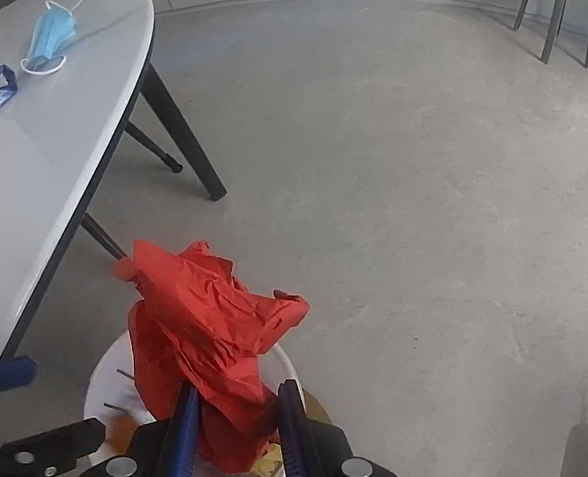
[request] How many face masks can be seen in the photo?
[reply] Just one.
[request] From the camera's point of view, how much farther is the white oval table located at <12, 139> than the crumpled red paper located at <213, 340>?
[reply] 0.214 m
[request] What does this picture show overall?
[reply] A gripper holds crumpled red paper over a round white container on a grey floor, beside a white table with dark legs.
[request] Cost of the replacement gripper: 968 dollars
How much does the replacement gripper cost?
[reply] 968 dollars
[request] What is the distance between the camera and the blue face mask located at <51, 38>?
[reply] 0.370 m
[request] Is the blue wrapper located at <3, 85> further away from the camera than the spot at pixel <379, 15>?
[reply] no
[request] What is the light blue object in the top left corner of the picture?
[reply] It is a disposable face mask.
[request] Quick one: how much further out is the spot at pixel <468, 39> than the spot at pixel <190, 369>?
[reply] 1.431 m
